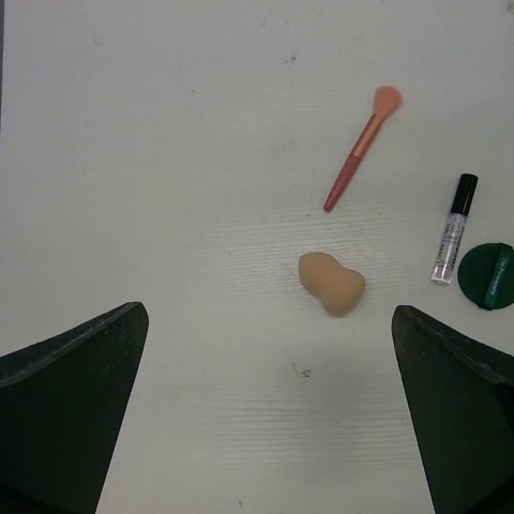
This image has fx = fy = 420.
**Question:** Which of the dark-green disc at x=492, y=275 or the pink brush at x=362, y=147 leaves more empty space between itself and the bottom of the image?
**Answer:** the pink brush

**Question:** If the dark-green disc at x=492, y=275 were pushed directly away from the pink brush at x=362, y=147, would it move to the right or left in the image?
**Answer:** right

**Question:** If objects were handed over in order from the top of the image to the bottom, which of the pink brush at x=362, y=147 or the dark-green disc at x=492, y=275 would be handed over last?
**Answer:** the dark-green disc

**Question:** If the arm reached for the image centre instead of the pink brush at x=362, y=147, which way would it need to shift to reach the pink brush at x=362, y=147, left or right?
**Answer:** right

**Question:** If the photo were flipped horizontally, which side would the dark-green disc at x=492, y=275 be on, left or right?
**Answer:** left

